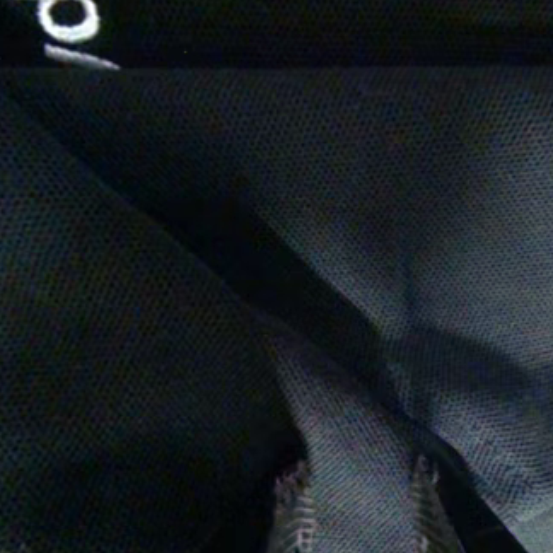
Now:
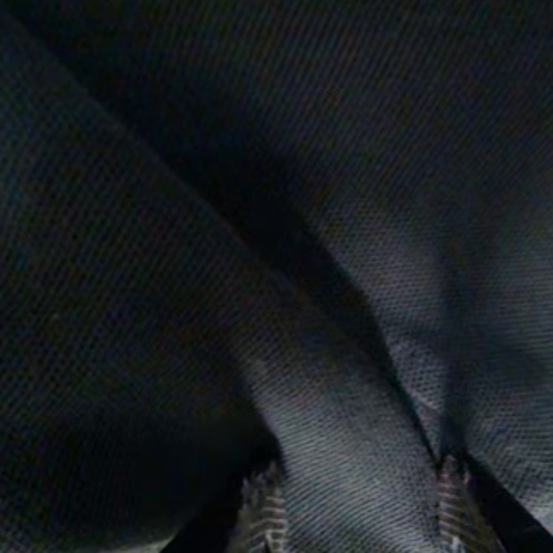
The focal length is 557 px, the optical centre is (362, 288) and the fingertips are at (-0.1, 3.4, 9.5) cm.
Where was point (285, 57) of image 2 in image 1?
[264, 131]
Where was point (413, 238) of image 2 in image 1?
[390, 272]
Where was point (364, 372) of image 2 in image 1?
[358, 397]
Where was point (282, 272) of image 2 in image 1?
[272, 314]
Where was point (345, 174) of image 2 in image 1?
[325, 222]
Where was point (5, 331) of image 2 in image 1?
[35, 384]
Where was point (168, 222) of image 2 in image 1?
[167, 281]
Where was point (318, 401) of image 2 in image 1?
[317, 426]
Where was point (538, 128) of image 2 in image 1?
[489, 175]
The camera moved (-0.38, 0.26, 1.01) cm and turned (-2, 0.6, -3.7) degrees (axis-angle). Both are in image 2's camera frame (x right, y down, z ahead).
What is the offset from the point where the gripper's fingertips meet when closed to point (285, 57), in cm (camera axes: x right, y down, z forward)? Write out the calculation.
In image 1: (264, 131)
Lens distortion: small
Corrected for the turn = (264, 131) rotated by (2, -0.6, 3.7) degrees = (268, 103)
Disparity in y = 103 - 57 = 46 px
Pixels from centre = 103 - 288 = -185 px
Depth = (focal length × move down - pixels from centre × move ahead) / disparity = (557 × 0.26 - (-185) × 1.01) / 46 = (144.82 - (-186.85)) / 46 = 331.67 / 46 = 7.2 cm
Right of the camera = (x - centre x) × depth / focal length = (285 - 362) × 7.2 / 557 = -1.0 cm
Down from the camera = (y - centre y) × depth / focal length = (57 - 288) × 7.2 / 557 = -3.0 cm
From the fingertips = (right, down, depth) - fingertips = (-1.0, -3.0, 7.2) - (-0.1, 3.4, 9.5) = (-0.9, -6.4, -2.3) cm
Would closing now pinch that exact spot? no
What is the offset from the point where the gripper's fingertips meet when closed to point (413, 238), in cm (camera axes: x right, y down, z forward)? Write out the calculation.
In image 1: (390, 272)
Lens distortion: small
Corrected for the turn = (390, 272) rotated by (2, -0.6, 3.7) degrees = (386, 254)
Disparity in x = 386 - 413 = -27 px
Pixels from centre = 386 - 362 = 24 px
Depth = (focal length × move right - pixels from centre × move ahead) / disparity = (557 × (-0.38) - 24 × 1.01) / (-27) = (-211.66 - 24.24) / (-27) = -235.9 / (-27) = 8.7 cm
Right of the camera = (x - centre x) × depth / focal length = (413 - 362) × 8.7 / 557 = 0.8 cm
Down from the camera = (y - centre y) × depth / focal length = (238 - 288) × 8.7 / 557 = -0.8 cm
From the fingertips = (right, down, depth) - fingertips = (0.8, -0.8, 8.7) - (-0.1, 3.4, 9.5) = (0.9, -4.2, -0.8) cm
Would closing now pinch that exact spot? no
